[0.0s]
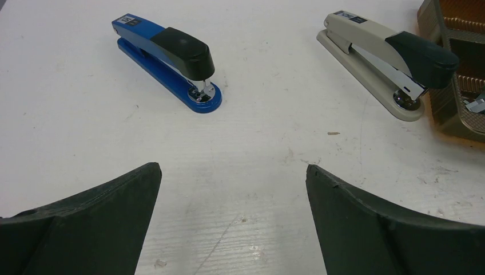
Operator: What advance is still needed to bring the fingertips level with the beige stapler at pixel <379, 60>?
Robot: 0.150 meters
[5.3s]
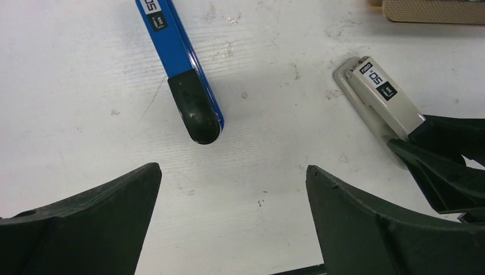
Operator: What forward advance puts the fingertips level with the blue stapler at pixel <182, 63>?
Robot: 0.100 meters
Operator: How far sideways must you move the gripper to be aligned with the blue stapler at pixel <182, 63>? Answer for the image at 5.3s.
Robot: 0.045 meters to the left
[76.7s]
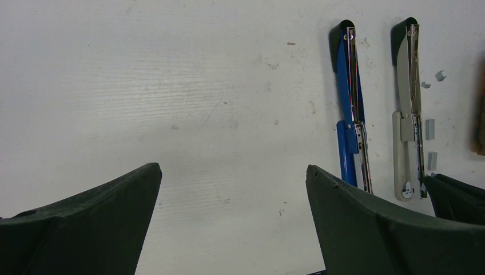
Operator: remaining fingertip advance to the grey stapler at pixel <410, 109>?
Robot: 0.198 meters
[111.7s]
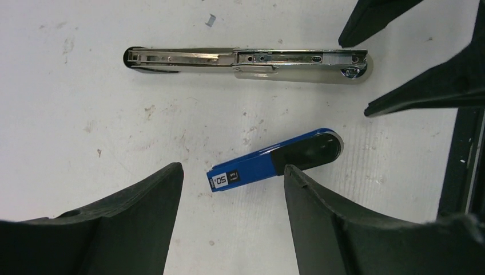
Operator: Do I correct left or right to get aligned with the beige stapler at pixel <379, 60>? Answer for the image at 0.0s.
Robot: right
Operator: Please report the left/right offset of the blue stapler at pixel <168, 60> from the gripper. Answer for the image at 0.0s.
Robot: 0.063 meters to the left
